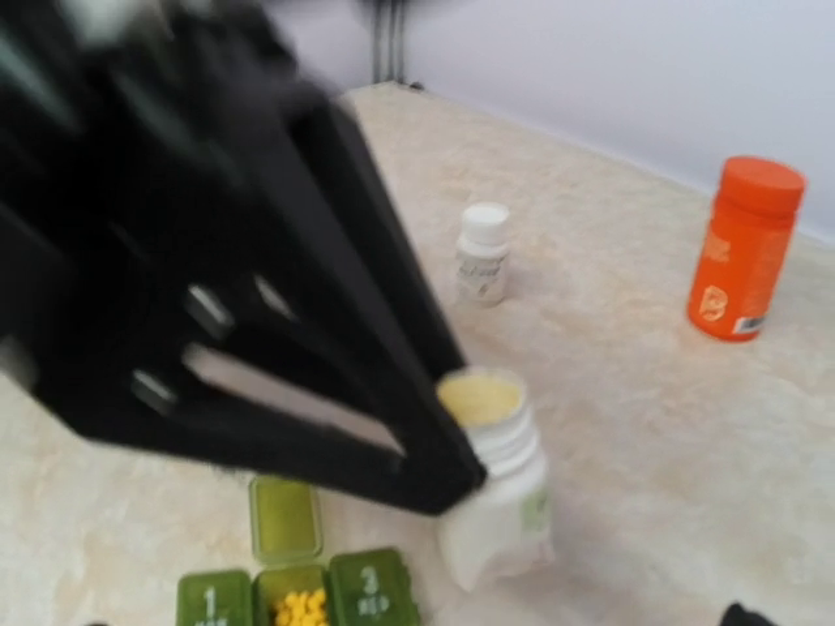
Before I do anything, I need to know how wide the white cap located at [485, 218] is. 2.8 centimetres.
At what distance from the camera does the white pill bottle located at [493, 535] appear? 14.6 centimetres.
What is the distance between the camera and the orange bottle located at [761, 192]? 34.3 centimetres.
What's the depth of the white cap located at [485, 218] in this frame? 40.7 centimetres.
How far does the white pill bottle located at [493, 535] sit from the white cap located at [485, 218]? 28.5 centimetres.
